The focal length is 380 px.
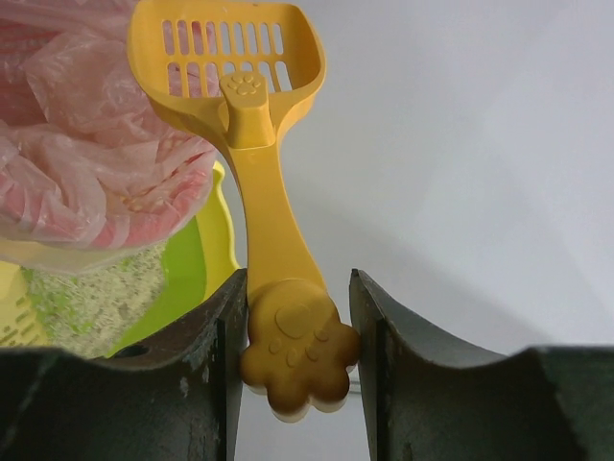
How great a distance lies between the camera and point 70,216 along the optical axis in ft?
0.562

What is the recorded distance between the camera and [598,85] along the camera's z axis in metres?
0.513

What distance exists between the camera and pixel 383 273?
705mm

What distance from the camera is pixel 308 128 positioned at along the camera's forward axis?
2.014 feet

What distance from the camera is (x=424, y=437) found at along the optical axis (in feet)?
0.222

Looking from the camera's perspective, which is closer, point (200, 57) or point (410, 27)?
point (200, 57)

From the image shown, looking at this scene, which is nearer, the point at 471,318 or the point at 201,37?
the point at 201,37

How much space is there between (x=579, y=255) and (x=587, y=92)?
265mm

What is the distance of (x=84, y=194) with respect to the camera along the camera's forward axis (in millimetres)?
182

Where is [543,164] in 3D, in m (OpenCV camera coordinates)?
(0.366, -0.102, 0.571)

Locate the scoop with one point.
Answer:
(251,91)

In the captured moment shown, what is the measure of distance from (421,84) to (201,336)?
1.851ft

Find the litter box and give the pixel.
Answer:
[192, 264]

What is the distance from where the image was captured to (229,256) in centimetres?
57.2

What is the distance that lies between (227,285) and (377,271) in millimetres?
607

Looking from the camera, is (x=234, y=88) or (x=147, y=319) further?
(x=147, y=319)

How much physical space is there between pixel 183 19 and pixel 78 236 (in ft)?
0.455

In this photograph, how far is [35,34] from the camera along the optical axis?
0.277 meters

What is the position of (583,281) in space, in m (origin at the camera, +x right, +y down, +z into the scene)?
(0.482, 0.088, 0.641)
